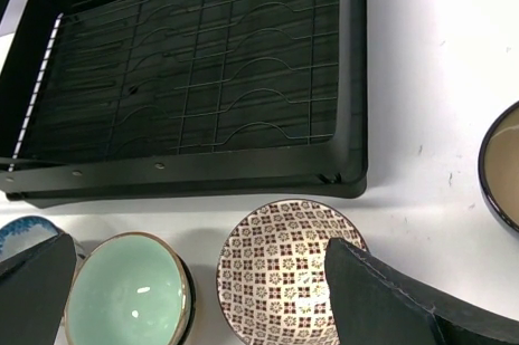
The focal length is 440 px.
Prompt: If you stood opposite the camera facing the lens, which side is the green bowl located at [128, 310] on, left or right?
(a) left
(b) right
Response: b

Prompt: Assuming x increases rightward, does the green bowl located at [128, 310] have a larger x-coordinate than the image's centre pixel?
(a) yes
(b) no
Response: b

